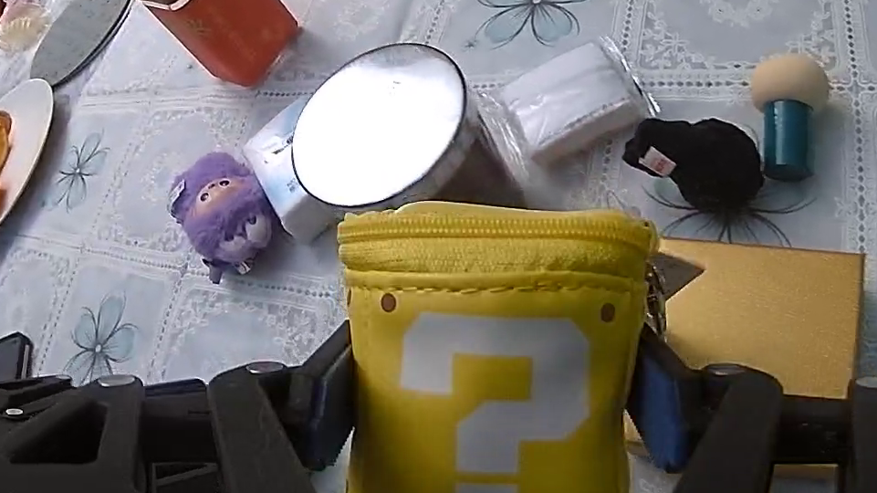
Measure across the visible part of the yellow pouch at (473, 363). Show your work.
Physical size ≈ 4.7 cm
Opposite edges: (355, 363), (632, 363)
Size in pixels = 632 - 355 = 277 px
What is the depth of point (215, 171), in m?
0.40
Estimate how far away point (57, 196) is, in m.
0.50
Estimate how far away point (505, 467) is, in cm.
10.4
